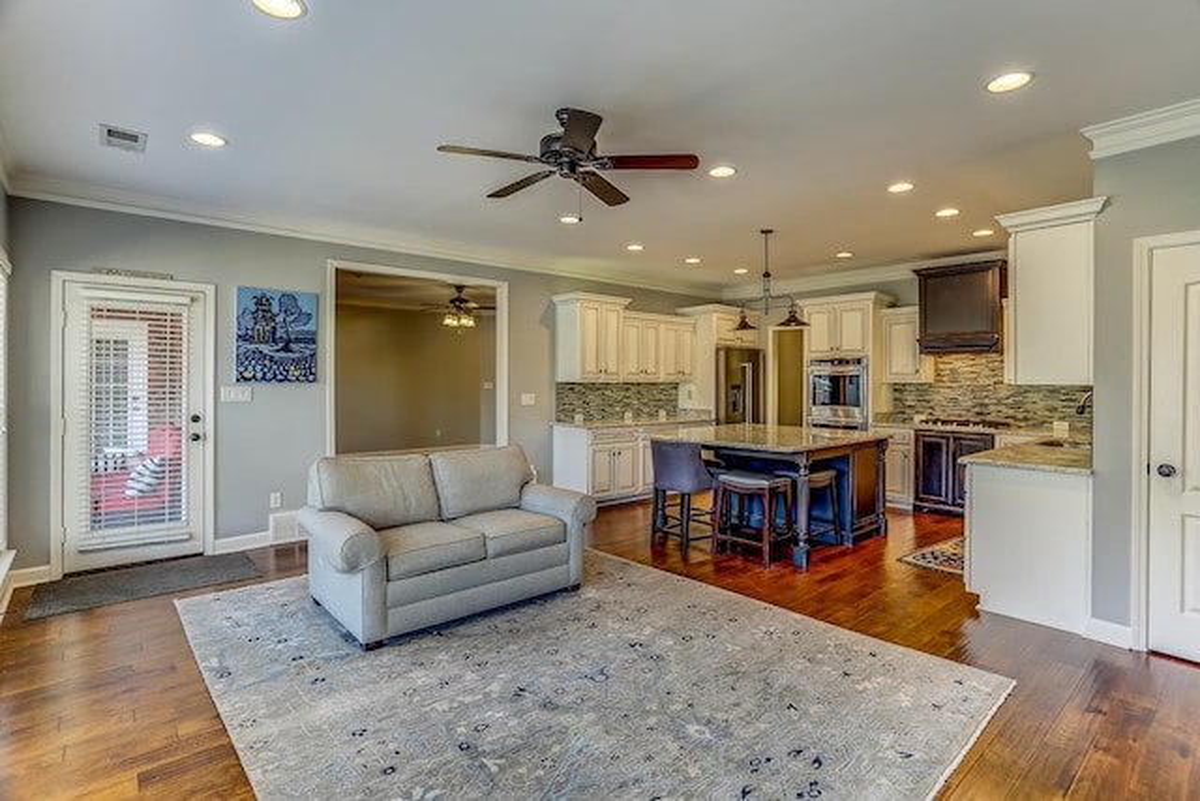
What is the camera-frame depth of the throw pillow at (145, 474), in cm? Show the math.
Opposite edges: (158, 456), (134, 497)
Physical size across the view ≈ 34.5 cm
Size in pixels = sqrt((158 - 134)^2 + (497 - 456)^2) = 48 px
Focal length ≈ 620 px
Distance = focal length * physical size / size in pixels = 620 * 34.5 / 48 = 445.6 cm
